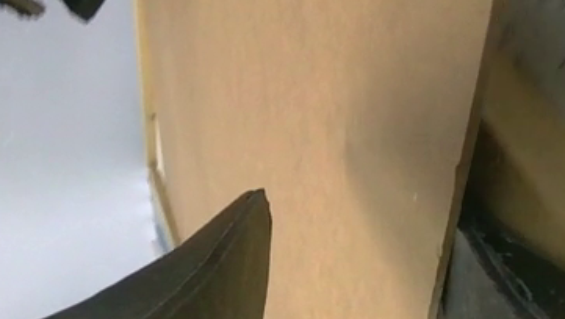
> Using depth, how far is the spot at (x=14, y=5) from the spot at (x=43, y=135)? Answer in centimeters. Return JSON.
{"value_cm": 26.8}
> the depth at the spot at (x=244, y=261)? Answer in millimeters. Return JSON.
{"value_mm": 117}
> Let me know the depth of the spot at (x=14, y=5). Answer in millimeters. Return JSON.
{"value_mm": 461}
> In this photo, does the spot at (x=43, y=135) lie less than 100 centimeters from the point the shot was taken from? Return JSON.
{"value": true}
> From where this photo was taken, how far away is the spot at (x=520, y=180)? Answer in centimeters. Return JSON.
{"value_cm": 11.7}
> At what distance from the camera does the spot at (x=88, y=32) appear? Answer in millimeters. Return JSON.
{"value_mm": 665}
